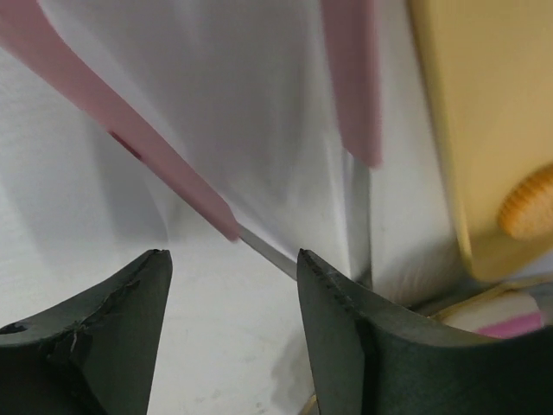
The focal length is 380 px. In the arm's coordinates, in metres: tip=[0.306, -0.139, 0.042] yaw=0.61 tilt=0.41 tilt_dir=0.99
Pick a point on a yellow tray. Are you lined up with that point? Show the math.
Yellow tray: at (508, 49)
Going straight down, the gripper lands at: (215, 227)
Offset right in the picture ≈ 0.126 m
Offset up in the picture ≈ 0.060 m
Picture right, in the arm's axes = (cos(yaw), sin(yaw)) = (cos(0.61), sin(0.61)) = (0.820, 0.573)
Picture up, in the arm's axes = (-sin(yaw), cos(yaw)) = (-0.573, 0.820)
Move = offset right × picture right + offset up × picture up = 0.126 × (0.820, 0.573) + 0.060 × (-0.573, 0.820) = (0.069, 0.121) m
Goal = tip + move = (0.306, -0.139) + (0.069, 0.121) = (0.375, -0.018) m
Distance to move = √(0.069² + 0.121²) = 0.139 m
Lined up (within 0.02 m)? 0.139 ≥ 0.02, so no
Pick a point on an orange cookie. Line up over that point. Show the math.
Orange cookie: at (546, 196)
Going straight down, the gripper lands at: (215, 227)
Offset right in the picture ≈ 0.190 m
Offset up in the picture ≈ -0.022 m, ignoring height (the point only appears above the landing spot because of the viewpoint)
Picture right, in the arm's axes = (cos(yaw), sin(yaw)) = (cos(0.61), sin(0.61)) = (0.820, 0.573)
Picture up, in the arm's axes = (-sin(yaw), cos(yaw)) = (-0.573, 0.820)
Move = offset right × picture right + offset up × picture up = 0.190 × (0.820, 0.573) + (-0.022) × (-0.573, 0.820) = (0.168, 0.091) m
Goal = tip + move = (0.306, -0.139) + (0.168, 0.091) = (0.474, -0.048) m
Distance to move = √(0.168² + 0.091²) = 0.191 m
Lined up before the move (within 0.02 m)? 0.191 ≥ 0.02, so no
